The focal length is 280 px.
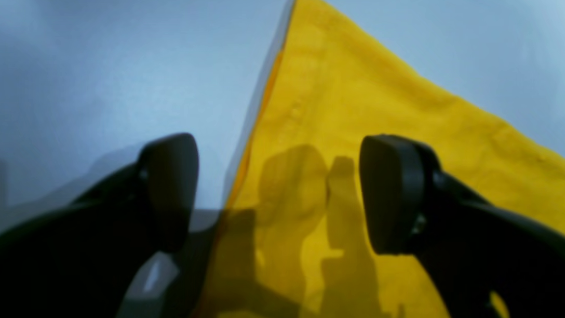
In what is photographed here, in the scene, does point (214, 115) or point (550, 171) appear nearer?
point (214, 115)

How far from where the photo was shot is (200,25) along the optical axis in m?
0.12

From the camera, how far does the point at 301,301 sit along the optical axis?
0.428ft

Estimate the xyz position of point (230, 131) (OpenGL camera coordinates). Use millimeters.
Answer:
(-23, 12, -126)

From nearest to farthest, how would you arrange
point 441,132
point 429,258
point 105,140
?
1. point 429,258
2. point 105,140
3. point 441,132

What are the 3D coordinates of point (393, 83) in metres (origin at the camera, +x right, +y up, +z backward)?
(0.059, 0.040, -0.150)

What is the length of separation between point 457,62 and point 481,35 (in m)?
0.03

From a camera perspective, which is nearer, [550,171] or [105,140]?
[105,140]

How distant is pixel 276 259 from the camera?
12.8cm

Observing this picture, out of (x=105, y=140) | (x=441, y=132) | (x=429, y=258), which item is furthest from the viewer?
(x=441, y=132)

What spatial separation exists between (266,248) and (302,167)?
0.135 feet

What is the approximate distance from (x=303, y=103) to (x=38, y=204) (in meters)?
0.12

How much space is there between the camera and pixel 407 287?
146 millimetres

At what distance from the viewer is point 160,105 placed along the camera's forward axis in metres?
0.12

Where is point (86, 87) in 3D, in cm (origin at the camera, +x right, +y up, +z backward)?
(-7.7, 2.8, -11.2)

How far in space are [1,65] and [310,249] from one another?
14.5cm

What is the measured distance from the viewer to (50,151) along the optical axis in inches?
4.26

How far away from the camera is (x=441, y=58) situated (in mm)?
159

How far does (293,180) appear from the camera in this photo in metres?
0.13

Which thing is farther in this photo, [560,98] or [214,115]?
[560,98]

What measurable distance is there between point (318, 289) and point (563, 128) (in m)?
0.20

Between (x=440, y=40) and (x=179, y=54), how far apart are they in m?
0.14

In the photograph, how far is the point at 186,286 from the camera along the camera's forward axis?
0.408ft
